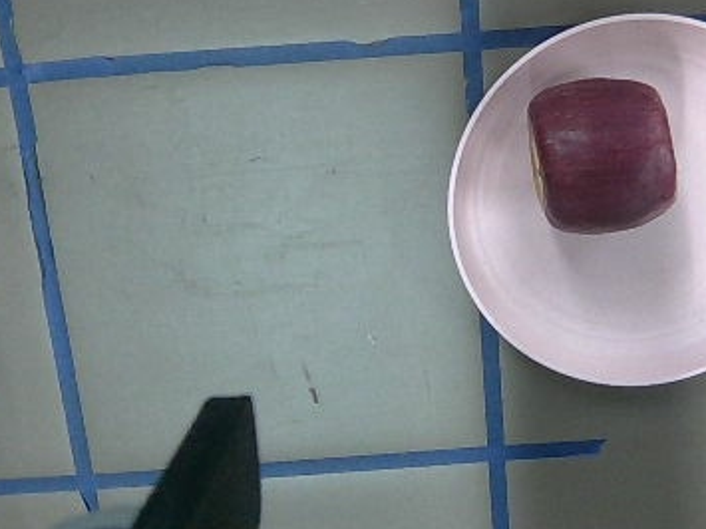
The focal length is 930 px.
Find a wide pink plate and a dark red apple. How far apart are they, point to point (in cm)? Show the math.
Wide pink plate: pixel (657, 303), depth ≈ 51.2 cm
Dark red apple: pixel (603, 164), depth ≈ 41.8 cm
Offset in the image plane ≈ 8.6 cm
Depth offset = 51.2 - 41.8 = 9.4 cm
Distance = √(offset in the image plane² + depth offset²) = √(8.6² + 9.4²) = 12.7 cm
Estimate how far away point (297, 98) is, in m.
0.489
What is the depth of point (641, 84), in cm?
44.0
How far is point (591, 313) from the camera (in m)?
0.512
